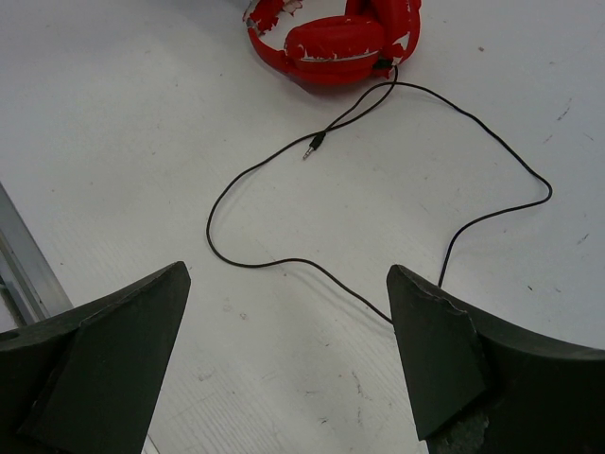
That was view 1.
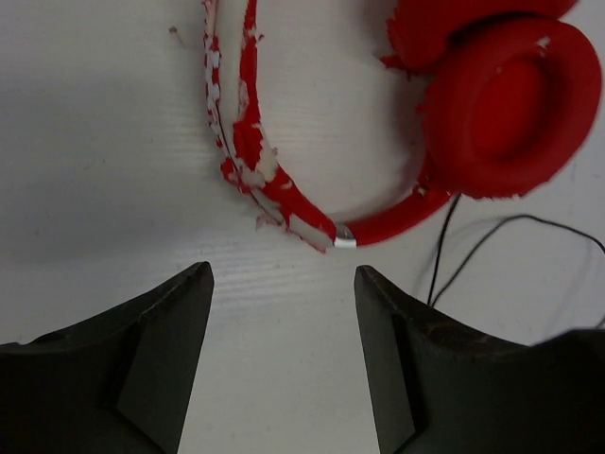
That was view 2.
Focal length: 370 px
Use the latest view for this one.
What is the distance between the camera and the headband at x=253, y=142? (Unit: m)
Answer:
0.162
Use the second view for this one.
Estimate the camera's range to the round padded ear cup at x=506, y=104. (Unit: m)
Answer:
0.192
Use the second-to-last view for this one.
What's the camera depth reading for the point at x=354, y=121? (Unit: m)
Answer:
0.372
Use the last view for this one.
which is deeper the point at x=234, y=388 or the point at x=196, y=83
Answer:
point at x=234, y=388
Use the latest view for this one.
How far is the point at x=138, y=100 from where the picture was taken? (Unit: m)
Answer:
0.173
